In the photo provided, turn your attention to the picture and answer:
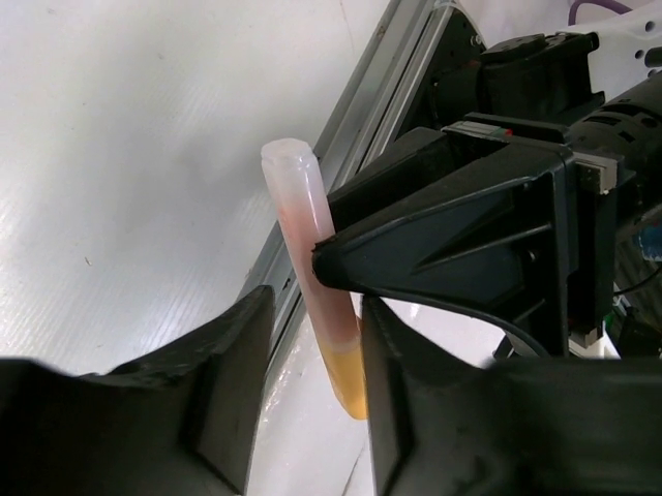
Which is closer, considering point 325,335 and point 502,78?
point 325,335

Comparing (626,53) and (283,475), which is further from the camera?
(283,475)

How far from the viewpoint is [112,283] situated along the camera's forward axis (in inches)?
10.69

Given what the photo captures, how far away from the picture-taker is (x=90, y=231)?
260mm

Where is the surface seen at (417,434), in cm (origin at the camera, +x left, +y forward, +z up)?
(-1.1, 5.3, -2.4)

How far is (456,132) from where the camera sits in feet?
0.541

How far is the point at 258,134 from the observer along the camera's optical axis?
324 millimetres

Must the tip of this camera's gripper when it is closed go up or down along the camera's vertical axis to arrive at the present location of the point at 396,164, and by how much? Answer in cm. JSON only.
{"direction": "up", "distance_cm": 5.1}

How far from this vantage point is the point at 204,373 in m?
0.074

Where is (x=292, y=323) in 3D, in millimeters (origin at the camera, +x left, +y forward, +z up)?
(35, 364, -65)

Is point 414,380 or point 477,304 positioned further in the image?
point 477,304

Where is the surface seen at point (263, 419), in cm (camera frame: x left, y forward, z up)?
(5.9, 34.9, -14.4)

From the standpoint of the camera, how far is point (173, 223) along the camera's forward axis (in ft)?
0.958

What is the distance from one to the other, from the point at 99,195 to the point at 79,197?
1.2 cm

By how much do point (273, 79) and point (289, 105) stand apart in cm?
2.4

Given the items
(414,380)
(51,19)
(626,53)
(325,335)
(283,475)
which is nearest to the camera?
(414,380)

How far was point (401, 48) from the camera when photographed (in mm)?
412

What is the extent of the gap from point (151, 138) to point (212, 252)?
0.300 ft

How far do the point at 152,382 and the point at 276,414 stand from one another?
12.64 inches

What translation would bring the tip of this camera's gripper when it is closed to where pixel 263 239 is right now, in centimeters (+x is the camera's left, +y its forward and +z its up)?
(5.0, 18.8, 2.7)

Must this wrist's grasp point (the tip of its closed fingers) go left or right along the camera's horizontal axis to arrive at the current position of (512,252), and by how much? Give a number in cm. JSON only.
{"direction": "right", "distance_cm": 7.4}

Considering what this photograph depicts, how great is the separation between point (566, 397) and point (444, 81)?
43.0 cm

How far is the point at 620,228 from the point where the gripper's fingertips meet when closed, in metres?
0.126

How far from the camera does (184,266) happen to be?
0.300 meters

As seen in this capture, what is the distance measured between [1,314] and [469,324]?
0.482 metres

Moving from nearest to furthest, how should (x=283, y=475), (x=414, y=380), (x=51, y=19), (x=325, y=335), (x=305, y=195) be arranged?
(x=414, y=380)
(x=305, y=195)
(x=325, y=335)
(x=51, y=19)
(x=283, y=475)

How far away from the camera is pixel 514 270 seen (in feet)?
0.515
